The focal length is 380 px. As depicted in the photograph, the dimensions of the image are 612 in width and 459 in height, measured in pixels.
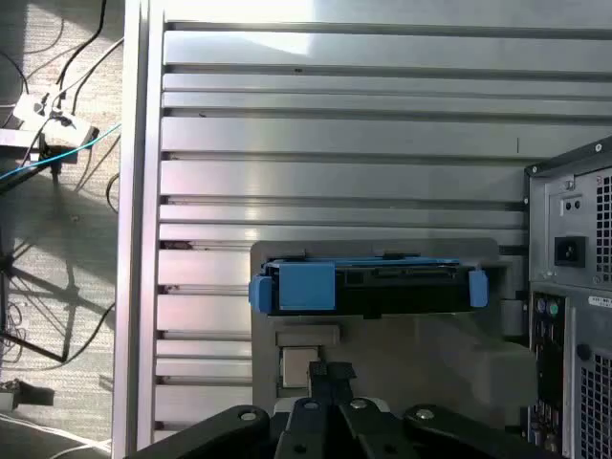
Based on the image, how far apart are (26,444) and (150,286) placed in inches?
49.14

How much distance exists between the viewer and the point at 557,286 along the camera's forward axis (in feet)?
0.974

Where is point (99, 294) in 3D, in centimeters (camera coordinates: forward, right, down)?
(117.5, -63.6, 18.8)

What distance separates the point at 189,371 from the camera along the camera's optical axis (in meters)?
0.333

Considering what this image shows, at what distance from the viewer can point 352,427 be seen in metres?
0.100

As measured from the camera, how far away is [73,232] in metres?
1.180

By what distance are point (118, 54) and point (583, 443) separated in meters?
1.430

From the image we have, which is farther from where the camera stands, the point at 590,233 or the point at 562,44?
the point at 562,44

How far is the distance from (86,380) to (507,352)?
4.291ft

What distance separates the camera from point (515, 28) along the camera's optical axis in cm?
34.6

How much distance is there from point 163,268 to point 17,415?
1.239 metres

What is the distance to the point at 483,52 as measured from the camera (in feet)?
1.133

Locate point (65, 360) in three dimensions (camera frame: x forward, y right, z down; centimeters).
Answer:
(116.7, -74.1, 39.2)

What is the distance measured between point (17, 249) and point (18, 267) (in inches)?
2.24

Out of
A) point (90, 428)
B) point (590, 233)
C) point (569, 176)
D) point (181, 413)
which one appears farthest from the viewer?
point (90, 428)

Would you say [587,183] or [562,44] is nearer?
[587,183]

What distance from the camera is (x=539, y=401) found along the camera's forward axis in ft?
1.011

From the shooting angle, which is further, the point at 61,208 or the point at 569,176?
the point at 61,208

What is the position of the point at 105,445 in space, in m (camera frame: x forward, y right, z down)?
(1.161, -0.613, 0.654)

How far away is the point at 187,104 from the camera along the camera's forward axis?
0.343 m

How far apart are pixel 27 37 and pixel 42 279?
30.45 inches

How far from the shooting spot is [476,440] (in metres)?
0.095

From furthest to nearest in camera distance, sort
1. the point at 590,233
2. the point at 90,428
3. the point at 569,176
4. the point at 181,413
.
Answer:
the point at 90,428, the point at 181,413, the point at 569,176, the point at 590,233
